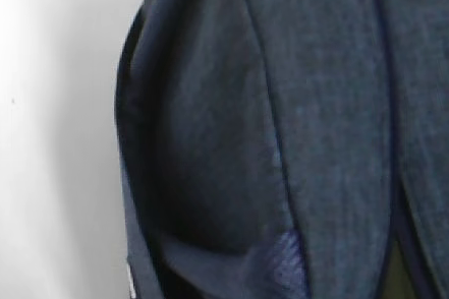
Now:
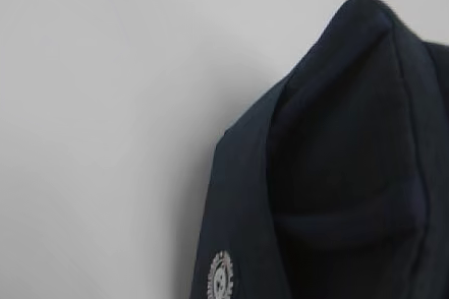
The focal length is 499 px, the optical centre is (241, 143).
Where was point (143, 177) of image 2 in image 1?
[90, 157]
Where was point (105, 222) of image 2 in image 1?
[53, 218]
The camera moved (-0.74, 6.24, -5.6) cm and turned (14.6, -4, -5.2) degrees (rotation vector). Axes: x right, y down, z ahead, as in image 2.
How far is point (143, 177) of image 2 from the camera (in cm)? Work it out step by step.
Same point in image 1: (90, 157)
Lens distortion: small
Corrected for the turn = (90, 157) rotated by (-14.6, 4, 5.2) degrees = (116, 274)
Shift in y = 274 − 177 = 97 px
Pixels from centre = 274 − 143 = 131 px
Depth = (focal length × move down − pixels from centre × move ahead) ÷ shift = (499 × 6.24 − 131 × (-5.6)) ÷ 97 = (3113.76 − (-733.6)) ÷ 97 = 3847.36 ÷ 97 = 39.7 cm
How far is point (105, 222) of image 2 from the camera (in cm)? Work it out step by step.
Same point in image 1: (53, 218)
Lens distortion: small
Corrected for the turn = (53, 218) rotated by (-14.6, 4, 5.2) degrees = (68, 335)
Shift in y = 335 − 222 = 113 px
Pixels from centre = 335 − 143 = 192 px
Depth = (focal length × move down − pixels from centre × move ahead) ÷ shift = (499 × 6.24 − 192 × (-5.6)) ÷ 113 = (3113.76 − (-1075.2)) ÷ 113 = 4188.96 ÷ 113 = 37.1 cm
